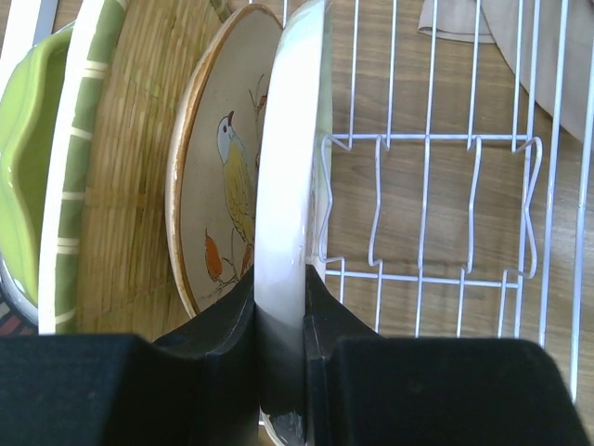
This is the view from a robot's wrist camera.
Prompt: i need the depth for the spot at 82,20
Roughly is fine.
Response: 4 inches.

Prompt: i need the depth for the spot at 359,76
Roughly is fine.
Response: 12 inches.

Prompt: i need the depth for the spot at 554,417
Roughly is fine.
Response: 1 inch.

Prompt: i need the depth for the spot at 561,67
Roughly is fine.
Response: 10 inches.

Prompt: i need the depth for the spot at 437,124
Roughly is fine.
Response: 12 inches.

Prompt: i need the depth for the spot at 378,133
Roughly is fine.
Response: 12 inches.

